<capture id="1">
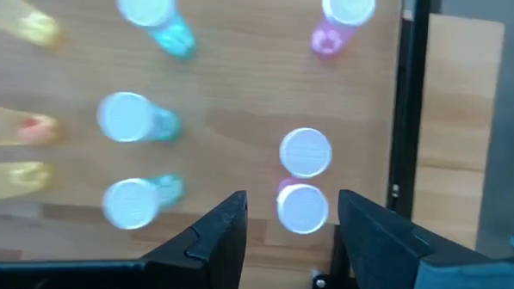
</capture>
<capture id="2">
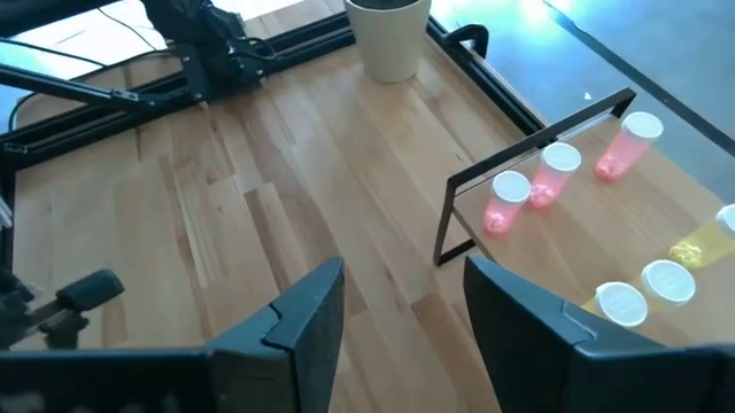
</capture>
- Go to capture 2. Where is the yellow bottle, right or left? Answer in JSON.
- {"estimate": "right"}
